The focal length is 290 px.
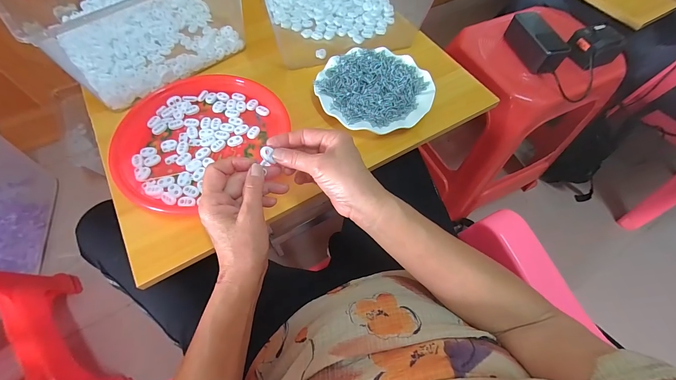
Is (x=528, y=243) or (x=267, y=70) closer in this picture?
(x=528, y=243)

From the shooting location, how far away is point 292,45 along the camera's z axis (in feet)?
1.77

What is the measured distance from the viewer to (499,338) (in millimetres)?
299

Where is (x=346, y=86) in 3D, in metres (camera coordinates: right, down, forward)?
(0.013, -0.167, 0.475)

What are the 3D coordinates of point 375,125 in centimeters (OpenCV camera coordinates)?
(5.6, -9.7, 43.9)

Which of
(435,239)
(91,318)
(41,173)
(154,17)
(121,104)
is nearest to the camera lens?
(435,239)

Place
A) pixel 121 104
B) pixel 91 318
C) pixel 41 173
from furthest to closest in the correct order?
pixel 41 173, pixel 91 318, pixel 121 104

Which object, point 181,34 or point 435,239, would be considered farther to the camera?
point 181,34

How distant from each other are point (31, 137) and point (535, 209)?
1.62 meters

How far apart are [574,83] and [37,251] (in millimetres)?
1373

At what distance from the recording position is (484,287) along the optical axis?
29.3 centimetres

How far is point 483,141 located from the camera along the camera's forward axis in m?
0.66

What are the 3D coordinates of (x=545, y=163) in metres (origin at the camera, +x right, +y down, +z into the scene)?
(0.589, -0.076, 0.836)

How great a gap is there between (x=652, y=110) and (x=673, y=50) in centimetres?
13.9

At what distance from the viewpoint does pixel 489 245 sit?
39.6 cm

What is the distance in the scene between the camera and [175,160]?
0.41m

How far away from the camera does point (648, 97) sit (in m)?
0.71

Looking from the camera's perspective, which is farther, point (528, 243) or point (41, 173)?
point (41, 173)

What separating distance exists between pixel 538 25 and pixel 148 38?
727 millimetres

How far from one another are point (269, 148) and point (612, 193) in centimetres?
114.3

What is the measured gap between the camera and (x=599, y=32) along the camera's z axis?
56.0 centimetres

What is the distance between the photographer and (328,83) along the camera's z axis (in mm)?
471

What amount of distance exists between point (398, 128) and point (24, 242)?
1.05m
